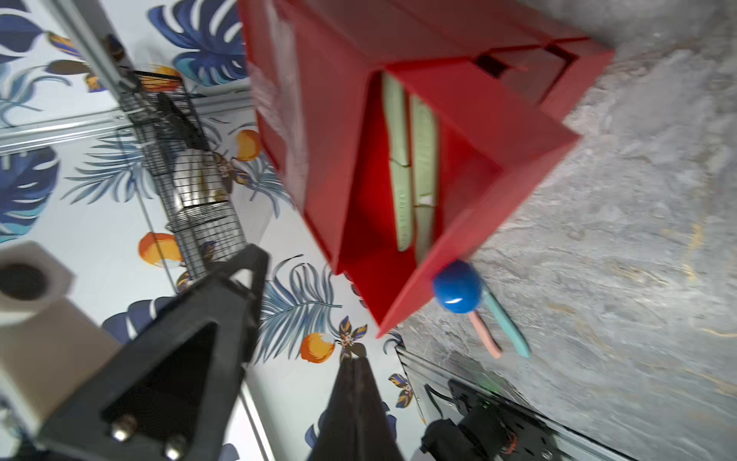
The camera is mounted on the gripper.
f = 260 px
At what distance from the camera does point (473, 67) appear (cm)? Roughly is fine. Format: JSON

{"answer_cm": 14}

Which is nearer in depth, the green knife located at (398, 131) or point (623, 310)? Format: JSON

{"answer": "green knife located at (398, 131)"}

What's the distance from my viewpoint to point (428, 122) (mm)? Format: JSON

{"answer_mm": 181}

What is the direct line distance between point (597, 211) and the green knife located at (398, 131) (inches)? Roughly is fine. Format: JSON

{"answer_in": 8}

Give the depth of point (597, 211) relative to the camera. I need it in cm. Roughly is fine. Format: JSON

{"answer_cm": 24}

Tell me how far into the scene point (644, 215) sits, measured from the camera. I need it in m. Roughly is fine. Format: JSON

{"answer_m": 0.22}

